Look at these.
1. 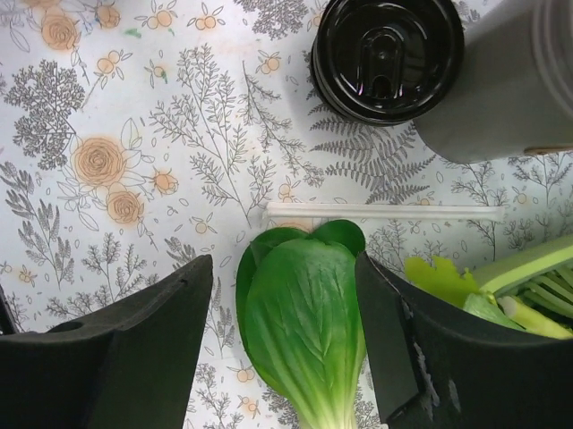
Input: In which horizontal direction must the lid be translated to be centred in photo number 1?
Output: left
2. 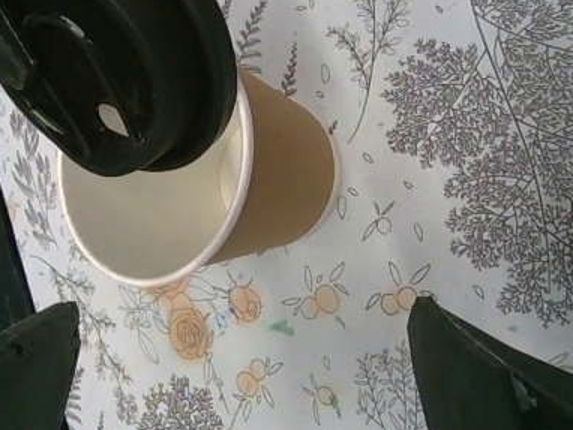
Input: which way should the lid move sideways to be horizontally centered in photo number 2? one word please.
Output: right
